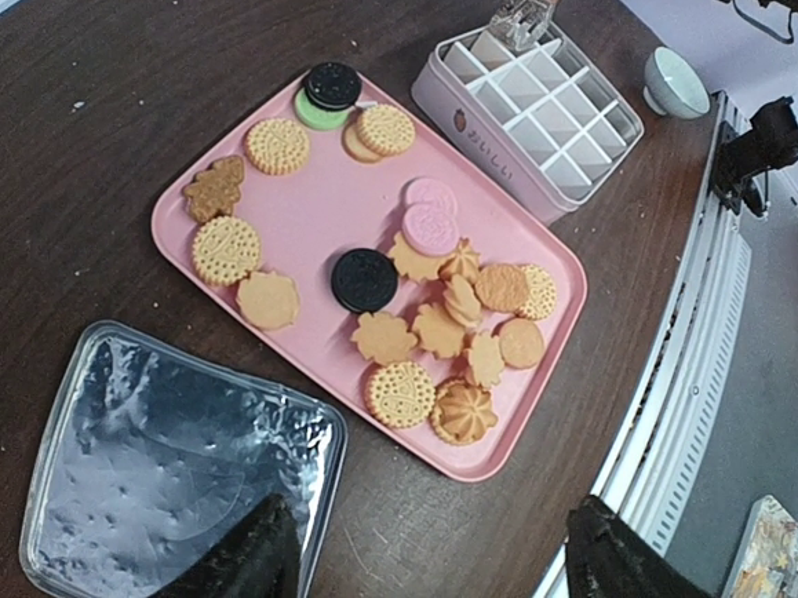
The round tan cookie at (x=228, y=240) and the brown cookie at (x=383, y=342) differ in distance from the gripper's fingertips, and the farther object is the round tan cookie.
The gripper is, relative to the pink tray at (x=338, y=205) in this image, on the right.
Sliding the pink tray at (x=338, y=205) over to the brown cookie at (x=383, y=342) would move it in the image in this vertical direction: down.
